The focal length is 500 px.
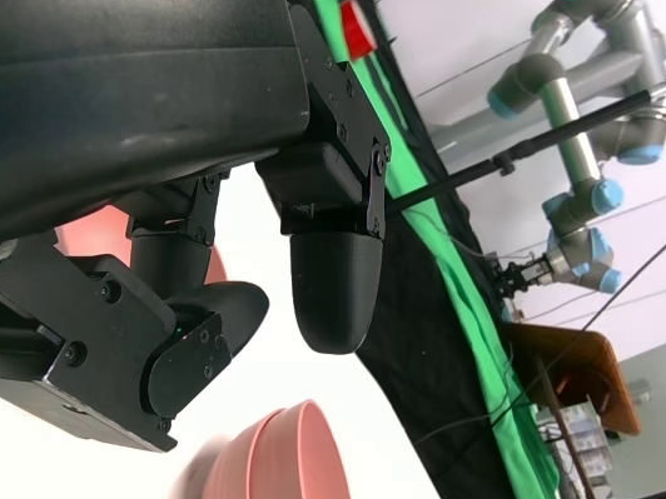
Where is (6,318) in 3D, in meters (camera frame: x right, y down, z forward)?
(-0.051, 0.011, 0.075)

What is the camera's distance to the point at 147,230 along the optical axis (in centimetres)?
14.1

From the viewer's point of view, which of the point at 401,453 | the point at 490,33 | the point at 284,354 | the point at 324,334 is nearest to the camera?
the point at 324,334

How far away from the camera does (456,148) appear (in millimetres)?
1742

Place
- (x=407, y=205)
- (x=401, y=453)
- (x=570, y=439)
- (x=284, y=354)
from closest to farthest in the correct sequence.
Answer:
1. (x=284, y=354)
2. (x=401, y=453)
3. (x=407, y=205)
4. (x=570, y=439)

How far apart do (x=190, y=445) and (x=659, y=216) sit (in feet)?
6.869

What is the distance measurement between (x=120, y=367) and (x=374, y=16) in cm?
128.1

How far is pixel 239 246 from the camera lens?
0.463 m

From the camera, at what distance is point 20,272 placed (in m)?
0.070

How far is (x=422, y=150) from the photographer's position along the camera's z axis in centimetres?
115.7

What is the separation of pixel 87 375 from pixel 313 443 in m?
0.261

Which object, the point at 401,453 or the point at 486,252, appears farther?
the point at 486,252

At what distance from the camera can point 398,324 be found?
937 mm

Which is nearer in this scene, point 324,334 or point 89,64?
point 89,64

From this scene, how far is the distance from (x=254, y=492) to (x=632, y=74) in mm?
1742

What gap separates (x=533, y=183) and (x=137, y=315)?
2.103m

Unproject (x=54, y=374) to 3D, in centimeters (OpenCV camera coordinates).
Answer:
(-4.3, 1.9, 7.5)

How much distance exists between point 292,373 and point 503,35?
1868 millimetres

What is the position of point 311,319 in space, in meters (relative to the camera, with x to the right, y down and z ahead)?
(-0.006, 0.018, 0.124)

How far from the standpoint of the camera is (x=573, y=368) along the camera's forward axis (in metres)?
1.121

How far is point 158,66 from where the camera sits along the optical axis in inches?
2.60

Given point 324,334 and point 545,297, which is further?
point 545,297

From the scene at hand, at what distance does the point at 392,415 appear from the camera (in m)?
0.665
